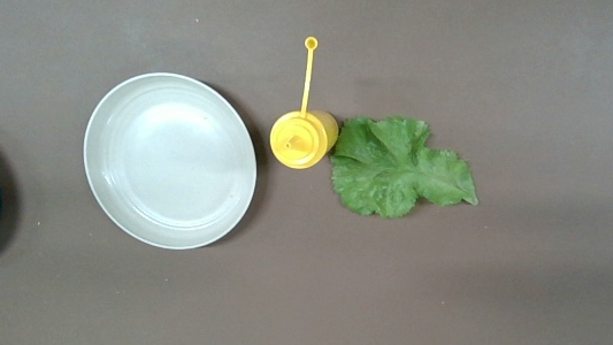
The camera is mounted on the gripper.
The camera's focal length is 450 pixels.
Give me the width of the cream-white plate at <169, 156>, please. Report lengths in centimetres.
Somewhere near 19.5 cm.
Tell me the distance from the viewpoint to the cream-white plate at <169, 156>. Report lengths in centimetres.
Depth: 51.4 cm.
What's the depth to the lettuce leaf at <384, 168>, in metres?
Around 0.498 m.
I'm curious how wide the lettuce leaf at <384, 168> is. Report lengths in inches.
I'd say 4.1 in.
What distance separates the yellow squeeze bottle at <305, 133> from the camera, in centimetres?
Roughly 35.5 cm.
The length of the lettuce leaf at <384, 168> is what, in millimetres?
152 mm end to end.
